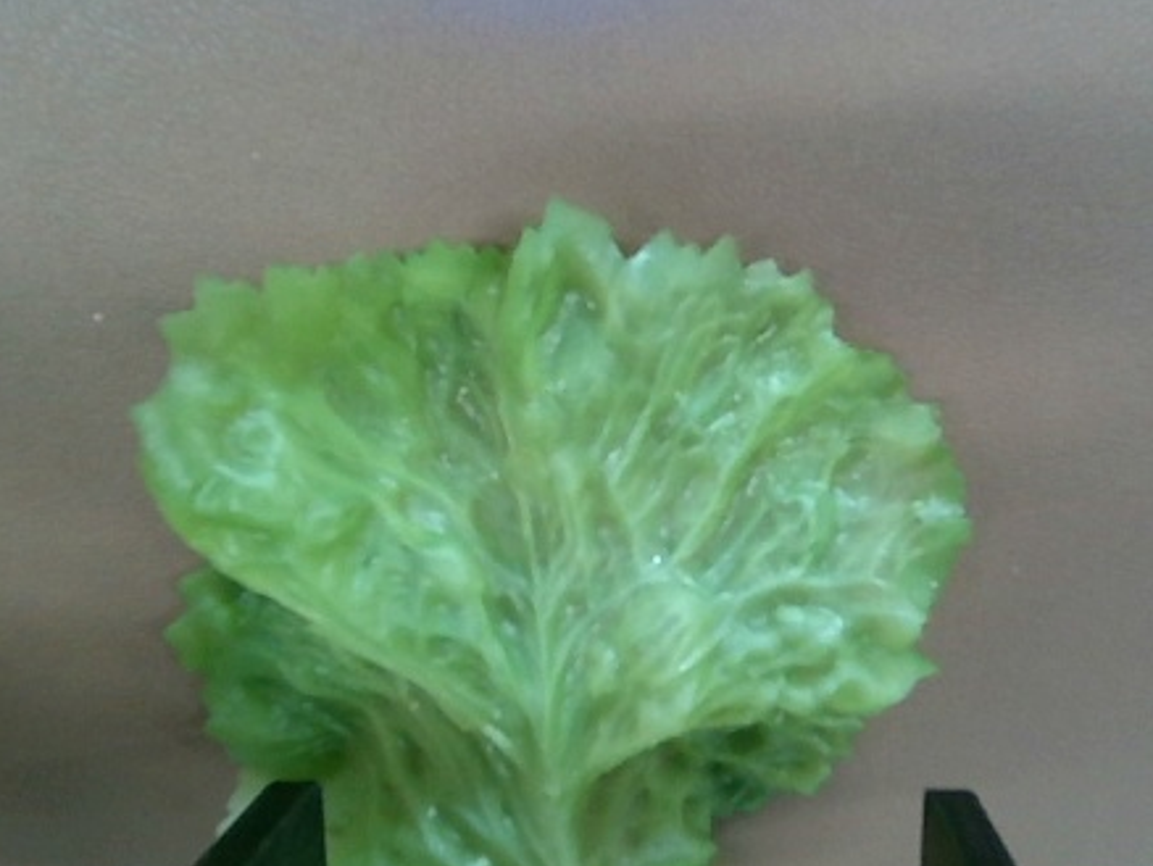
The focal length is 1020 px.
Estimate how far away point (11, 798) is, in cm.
16.1
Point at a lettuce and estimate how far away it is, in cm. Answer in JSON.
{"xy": [577, 540], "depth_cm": 14.0}
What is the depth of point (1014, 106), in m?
0.143
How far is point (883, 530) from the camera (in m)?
0.149
